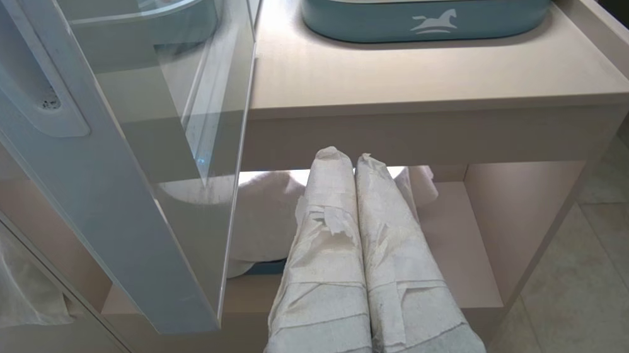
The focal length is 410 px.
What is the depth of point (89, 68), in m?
0.127
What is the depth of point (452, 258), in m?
0.873
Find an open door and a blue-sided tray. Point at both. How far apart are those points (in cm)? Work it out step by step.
Open door: pixel (70, 158), depth: about 15.1 cm
Blue-sided tray: pixel (423, 6), depth: about 49.1 cm
Offset in the image plane: about 30.3 cm
Depth offset = 49.1 - 15.1 = 34.0 cm
Straight-line distance = sqrt(offset in the image plane^2 + depth offset^2) = sqrt(30.3^2 + 34.0^2) = 45.5 cm
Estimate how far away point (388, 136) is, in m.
0.477
